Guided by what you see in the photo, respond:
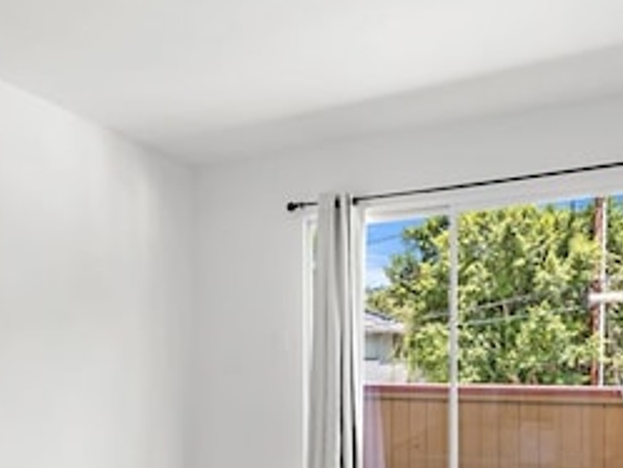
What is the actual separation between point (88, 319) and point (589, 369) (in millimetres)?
2670

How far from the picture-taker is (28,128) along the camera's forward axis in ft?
11.0

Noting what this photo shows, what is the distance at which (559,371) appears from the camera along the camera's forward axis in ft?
12.1

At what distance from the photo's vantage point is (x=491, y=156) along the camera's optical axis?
3.97 meters

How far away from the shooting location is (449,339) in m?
3.95

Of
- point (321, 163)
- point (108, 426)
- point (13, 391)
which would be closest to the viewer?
point (13, 391)

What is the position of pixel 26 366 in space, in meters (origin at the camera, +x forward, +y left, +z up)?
(3.15, 1.40, -0.65)

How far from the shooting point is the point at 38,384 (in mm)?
3209

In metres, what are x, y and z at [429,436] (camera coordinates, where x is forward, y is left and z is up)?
(3.95, -0.68, -1.21)

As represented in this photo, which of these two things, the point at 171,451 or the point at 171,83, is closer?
the point at 171,83

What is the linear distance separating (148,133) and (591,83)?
7.65 feet

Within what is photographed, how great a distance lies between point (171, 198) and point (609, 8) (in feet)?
8.71

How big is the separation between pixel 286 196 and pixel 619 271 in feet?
6.38

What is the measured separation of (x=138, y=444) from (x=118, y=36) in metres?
2.31

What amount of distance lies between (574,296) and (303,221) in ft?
5.33

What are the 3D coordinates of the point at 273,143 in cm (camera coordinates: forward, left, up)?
(437, 26, 52)

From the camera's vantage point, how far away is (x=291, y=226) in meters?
4.40

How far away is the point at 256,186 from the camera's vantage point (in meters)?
4.55

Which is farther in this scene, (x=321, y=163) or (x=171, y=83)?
(x=321, y=163)

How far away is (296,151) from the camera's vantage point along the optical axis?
447 cm

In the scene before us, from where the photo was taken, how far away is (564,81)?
3.52 m

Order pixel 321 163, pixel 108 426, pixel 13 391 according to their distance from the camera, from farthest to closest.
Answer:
pixel 321 163, pixel 108 426, pixel 13 391

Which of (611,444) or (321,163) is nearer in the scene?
(611,444)
